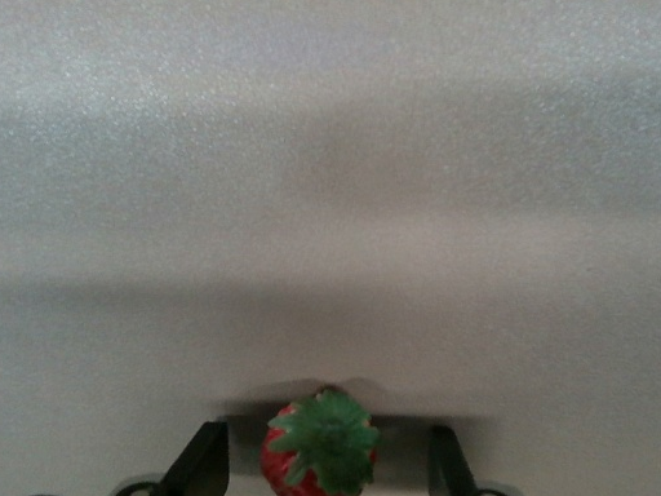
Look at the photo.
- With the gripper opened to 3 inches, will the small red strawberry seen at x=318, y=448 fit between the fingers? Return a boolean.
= true
